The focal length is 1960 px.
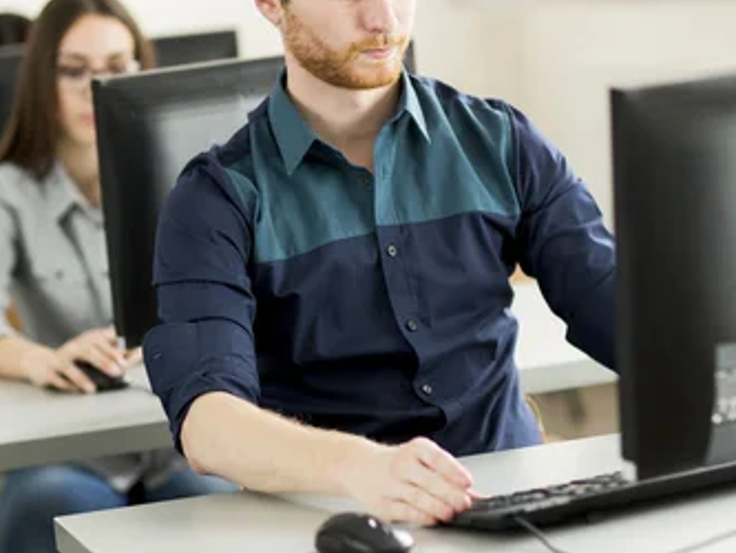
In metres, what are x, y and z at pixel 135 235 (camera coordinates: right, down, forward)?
(-0.30, -0.05, 2.51)

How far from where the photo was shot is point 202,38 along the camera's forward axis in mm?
3287

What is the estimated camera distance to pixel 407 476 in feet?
6.04

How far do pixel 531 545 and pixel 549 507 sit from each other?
0.16 feet

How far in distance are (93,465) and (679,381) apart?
55.7 inches

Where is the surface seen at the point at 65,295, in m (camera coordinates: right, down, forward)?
(-0.49, 0.03, 3.14)

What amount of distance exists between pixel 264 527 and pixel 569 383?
0.88 meters

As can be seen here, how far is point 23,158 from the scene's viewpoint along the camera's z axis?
124 inches

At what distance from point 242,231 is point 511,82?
14.0 feet

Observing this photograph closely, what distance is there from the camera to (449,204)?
2.23 m

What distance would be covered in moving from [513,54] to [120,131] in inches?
155

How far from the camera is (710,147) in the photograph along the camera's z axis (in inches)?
64.2

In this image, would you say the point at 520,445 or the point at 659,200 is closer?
the point at 659,200

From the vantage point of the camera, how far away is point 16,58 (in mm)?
3391

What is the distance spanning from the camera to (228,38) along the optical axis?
3.25 metres

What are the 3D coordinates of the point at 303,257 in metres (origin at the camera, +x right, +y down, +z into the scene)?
(-0.07, -0.02, 2.18)

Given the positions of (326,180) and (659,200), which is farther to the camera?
(326,180)

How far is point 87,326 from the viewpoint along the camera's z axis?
3146 millimetres

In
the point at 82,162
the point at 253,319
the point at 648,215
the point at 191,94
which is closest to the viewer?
the point at 648,215

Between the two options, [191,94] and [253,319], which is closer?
[253,319]

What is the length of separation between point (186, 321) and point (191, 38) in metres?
1.26

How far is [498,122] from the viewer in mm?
2285

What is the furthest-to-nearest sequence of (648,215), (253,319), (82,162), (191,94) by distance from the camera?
(82,162)
(191,94)
(253,319)
(648,215)
